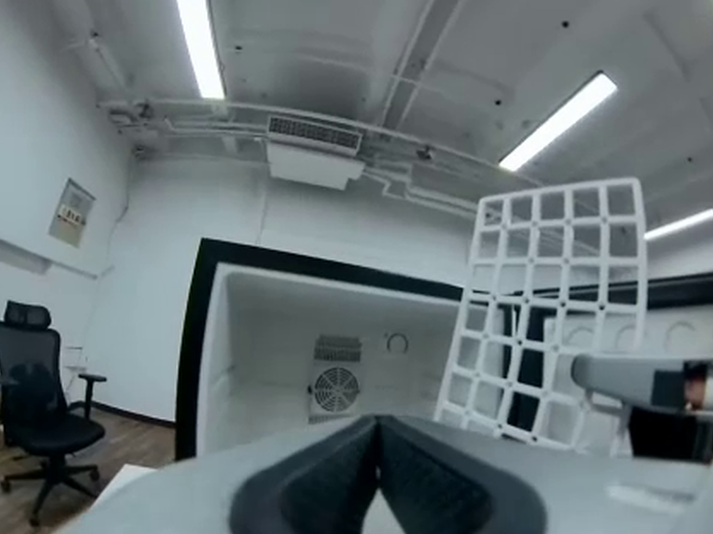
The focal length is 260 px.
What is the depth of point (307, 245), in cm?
279.4
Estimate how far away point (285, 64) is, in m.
1.83
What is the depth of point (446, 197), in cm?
269.4
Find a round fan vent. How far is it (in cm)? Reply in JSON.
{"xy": [335, 387], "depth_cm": 44.7}
